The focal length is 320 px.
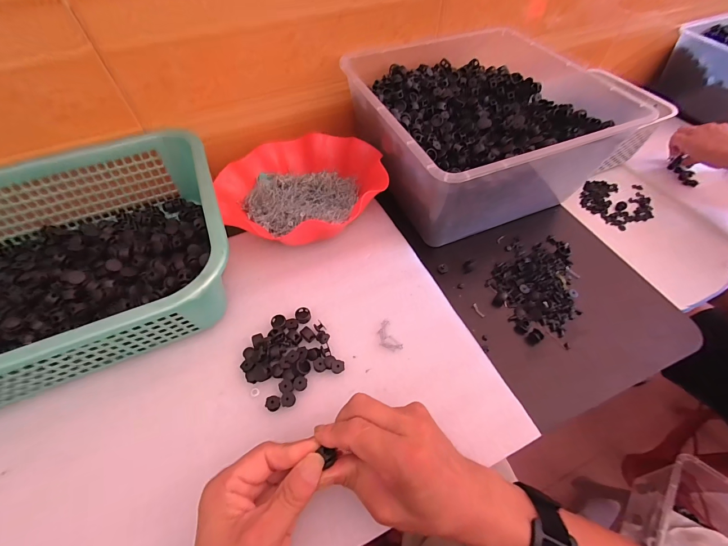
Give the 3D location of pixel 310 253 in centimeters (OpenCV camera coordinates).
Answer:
(-6.9, -2.5, 41.5)

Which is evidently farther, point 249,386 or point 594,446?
point 594,446

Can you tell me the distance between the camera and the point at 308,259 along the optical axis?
0.411 metres

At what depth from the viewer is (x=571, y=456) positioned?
95.8 cm

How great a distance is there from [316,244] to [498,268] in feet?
0.783

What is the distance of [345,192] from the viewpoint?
1.533ft

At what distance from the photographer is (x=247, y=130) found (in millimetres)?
481

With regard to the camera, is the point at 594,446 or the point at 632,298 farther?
the point at 594,446

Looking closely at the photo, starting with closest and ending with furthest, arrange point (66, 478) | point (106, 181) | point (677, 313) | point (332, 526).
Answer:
point (332, 526), point (66, 478), point (677, 313), point (106, 181)

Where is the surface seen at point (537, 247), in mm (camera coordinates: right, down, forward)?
(236, -35, 438)

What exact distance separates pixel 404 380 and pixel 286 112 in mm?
417

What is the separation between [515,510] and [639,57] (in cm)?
104.3

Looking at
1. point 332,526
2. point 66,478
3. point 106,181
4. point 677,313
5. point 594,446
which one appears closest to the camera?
point 332,526

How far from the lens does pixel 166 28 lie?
37.4 centimetres

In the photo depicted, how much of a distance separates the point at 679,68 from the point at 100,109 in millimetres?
1210

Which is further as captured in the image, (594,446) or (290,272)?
(594,446)

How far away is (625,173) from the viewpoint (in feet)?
2.315

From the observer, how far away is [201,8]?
1.239 feet

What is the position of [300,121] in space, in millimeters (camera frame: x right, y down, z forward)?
(-98, -235, 500)

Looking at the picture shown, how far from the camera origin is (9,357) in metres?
0.252

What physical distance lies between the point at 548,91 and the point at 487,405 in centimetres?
47.4

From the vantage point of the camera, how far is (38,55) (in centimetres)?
34.5

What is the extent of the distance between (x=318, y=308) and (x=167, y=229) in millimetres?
243
